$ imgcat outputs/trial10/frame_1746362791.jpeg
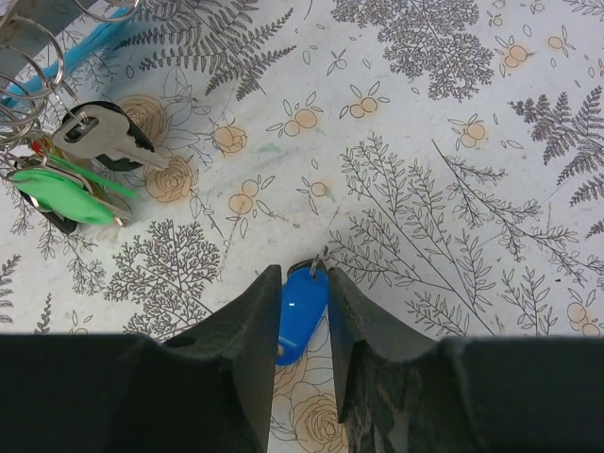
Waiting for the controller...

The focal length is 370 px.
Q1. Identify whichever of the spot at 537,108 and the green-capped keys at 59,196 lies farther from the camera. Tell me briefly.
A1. I think the spot at 537,108.

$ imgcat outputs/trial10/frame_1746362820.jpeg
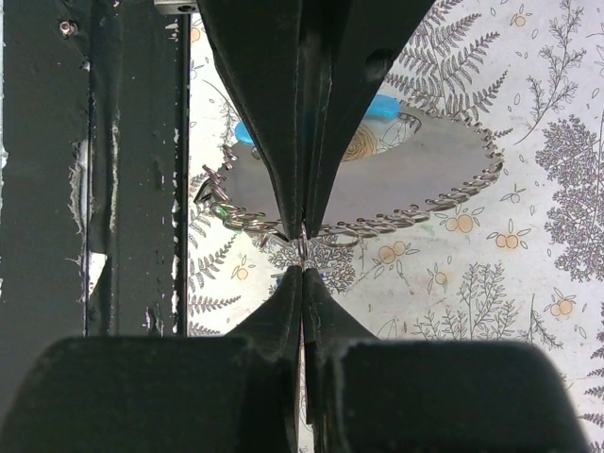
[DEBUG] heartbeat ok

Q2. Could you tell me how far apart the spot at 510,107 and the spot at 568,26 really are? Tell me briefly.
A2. Straight line: 76 mm.

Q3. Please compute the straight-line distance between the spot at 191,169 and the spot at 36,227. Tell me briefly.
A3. Around 111 mm, point to point.

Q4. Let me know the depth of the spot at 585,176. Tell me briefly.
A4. 264 mm.

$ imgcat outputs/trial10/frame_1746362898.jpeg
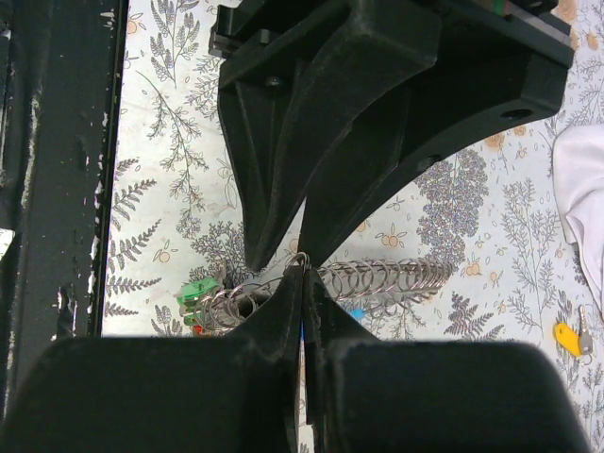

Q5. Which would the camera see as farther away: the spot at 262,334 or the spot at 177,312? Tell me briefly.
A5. The spot at 177,312 is further.

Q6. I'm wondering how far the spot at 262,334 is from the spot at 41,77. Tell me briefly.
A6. 272 mm or so.

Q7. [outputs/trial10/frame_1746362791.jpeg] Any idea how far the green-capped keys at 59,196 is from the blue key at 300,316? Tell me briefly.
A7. I get 114 mm.

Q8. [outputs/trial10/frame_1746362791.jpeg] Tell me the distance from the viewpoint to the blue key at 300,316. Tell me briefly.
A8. 170 mm or so.

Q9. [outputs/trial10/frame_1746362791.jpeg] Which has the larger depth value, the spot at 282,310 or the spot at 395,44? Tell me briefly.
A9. I think the spot at 395,44.

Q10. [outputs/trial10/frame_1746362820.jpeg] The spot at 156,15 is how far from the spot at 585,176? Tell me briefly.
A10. Just about 328 mm.

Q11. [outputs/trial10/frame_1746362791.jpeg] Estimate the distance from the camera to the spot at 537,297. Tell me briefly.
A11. Around 178 mm.

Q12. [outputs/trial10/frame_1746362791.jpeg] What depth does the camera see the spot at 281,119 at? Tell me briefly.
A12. Roughly 206 mm from the viewpoint.

